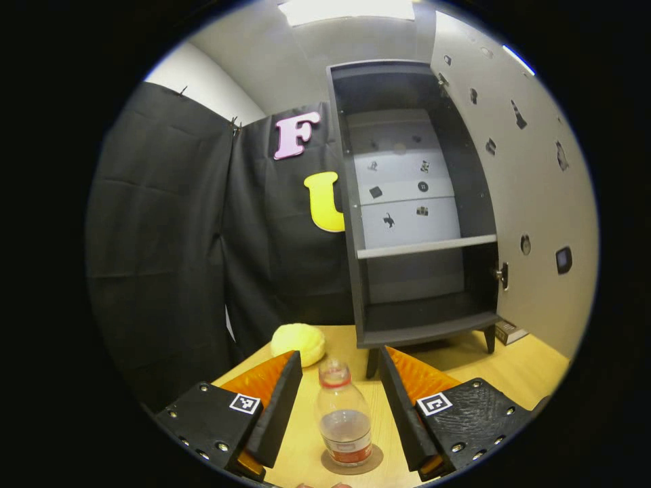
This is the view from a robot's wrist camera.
Question: How long would a straight line from the point at (218, 266) to the point at (251, 308) be (m)?
Answer: Roughly 0.307 metres in a straight line.

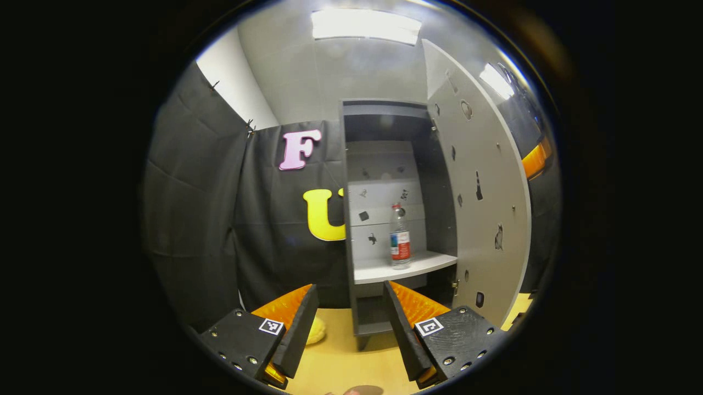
Question: How long would a straight line from the point at (391, 159) to the point at (379, 170) be (m)?
Answer: Roughly 0.083 metres in a straight line.

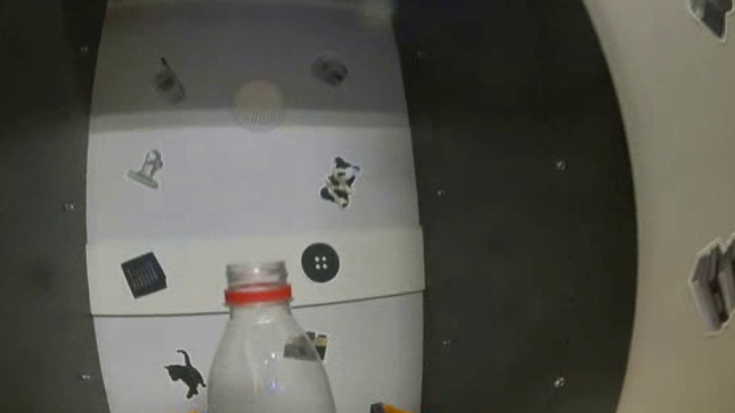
Question: How long would a straight line from the point at (534, 351) to the point at (282, 185) be (m)?
Answer: Roughly 0.253 metres in a straight line.

